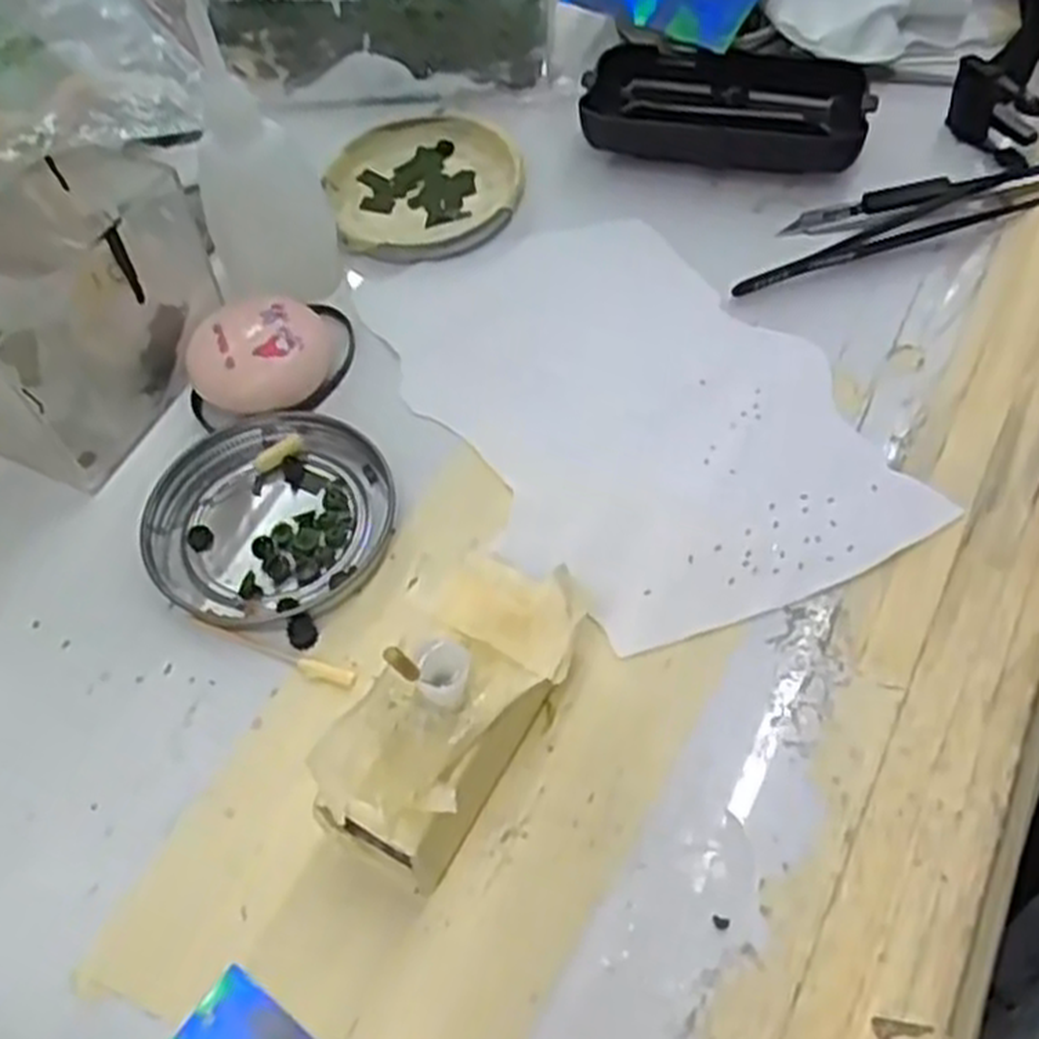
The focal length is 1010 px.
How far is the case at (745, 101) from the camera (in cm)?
41.0
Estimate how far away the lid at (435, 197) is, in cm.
41.3
